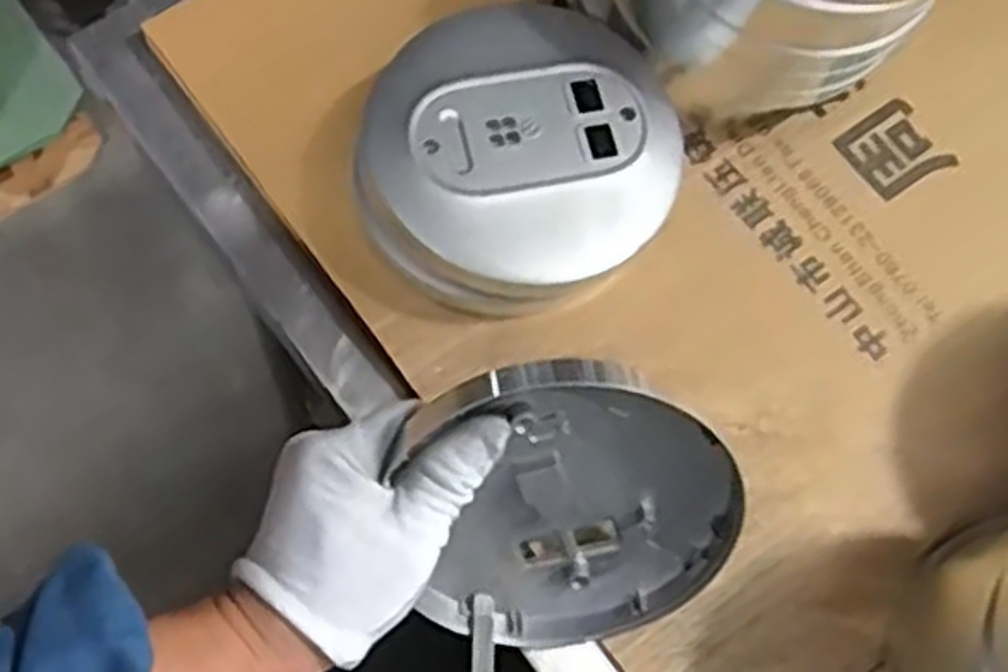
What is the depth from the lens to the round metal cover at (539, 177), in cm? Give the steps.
Edges: (353, 156), (683, 156)
Actual span across the line of sight ≈ 14.6 cm
Apparent span = 683 − 353 = 330 px
Focal length ≈ 1060 px
Depth = focal length × actual span / apparent span = 1060 × 14.6 / 330 = 46.9 cm
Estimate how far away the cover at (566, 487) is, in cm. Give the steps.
Edges: (388, 466), (738, 468)
Actual span across the line of sight ≈ 13.2 cm
Apparent span = √((738 − 388)² + (468 − 466)²) = 350 px
Depth = focal length × actual span / apparent span = 1060 × 13.2 / 350 = 40.0 cm
